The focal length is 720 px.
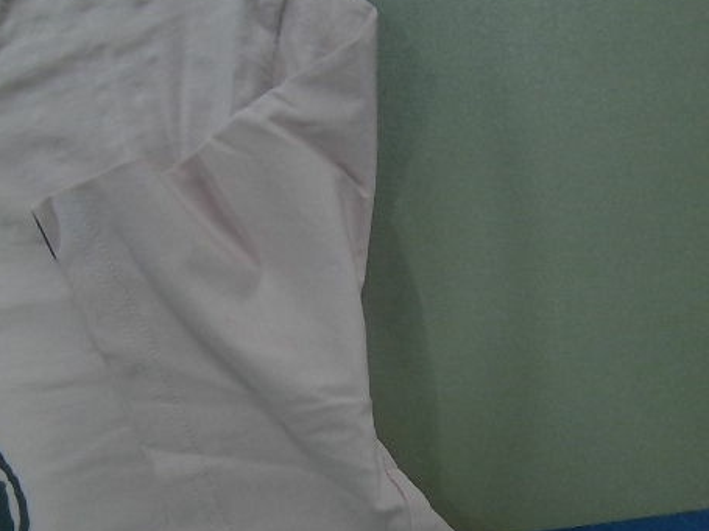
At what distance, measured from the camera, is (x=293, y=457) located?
27.2cm

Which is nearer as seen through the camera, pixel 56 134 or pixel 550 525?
pixel 550 525

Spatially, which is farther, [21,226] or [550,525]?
[21,226]

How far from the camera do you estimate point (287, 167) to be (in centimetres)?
27.7

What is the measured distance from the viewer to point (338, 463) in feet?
0.849

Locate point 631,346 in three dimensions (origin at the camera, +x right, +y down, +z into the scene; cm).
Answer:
(10.4, 3.0, 26.7)

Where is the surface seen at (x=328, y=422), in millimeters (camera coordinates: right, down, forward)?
(-9, 56, 255)

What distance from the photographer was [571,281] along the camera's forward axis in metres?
0.270

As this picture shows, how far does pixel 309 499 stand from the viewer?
0.271 meters

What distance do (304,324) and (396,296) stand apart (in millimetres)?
37

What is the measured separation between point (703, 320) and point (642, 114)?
0.080 m

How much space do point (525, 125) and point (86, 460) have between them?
0.707 ft

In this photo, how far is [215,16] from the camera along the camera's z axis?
283 mm

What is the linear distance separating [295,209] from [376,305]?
1.90 inches

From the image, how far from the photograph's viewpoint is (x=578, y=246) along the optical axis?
27.0 centimetres

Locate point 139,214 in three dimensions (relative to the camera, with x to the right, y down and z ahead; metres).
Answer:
(-0.083, -0.020, 0.281)

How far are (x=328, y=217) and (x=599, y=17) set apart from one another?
0.125m

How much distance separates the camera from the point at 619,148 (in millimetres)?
270

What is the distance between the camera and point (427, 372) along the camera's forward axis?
0.274 meters

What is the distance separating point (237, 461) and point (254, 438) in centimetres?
1.1
